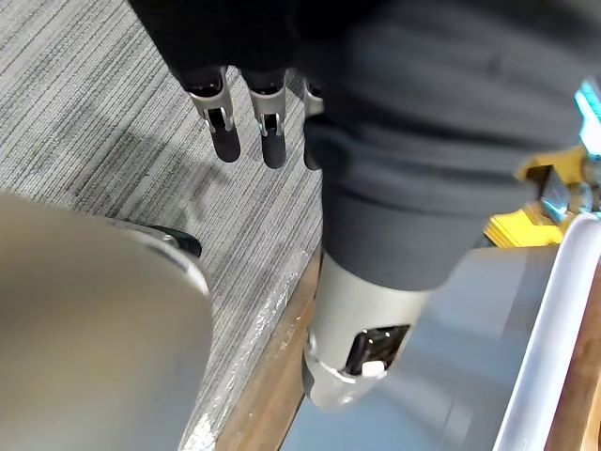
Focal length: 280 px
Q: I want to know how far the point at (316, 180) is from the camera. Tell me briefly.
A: 62 centimeters or so.
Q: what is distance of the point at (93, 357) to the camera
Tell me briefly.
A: Roughly 12 centimeters from the viewpoint.
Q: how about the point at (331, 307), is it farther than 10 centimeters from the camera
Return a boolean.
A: False
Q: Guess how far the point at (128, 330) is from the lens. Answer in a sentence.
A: The camera is 13 centimeters from the point at (128, 330).
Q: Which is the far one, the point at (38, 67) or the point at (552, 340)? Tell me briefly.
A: The point at (38, 67), I'd say.
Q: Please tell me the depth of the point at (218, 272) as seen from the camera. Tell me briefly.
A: Depth: 53 centimeters.
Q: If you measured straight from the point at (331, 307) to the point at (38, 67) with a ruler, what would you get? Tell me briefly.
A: ~62 centimeters
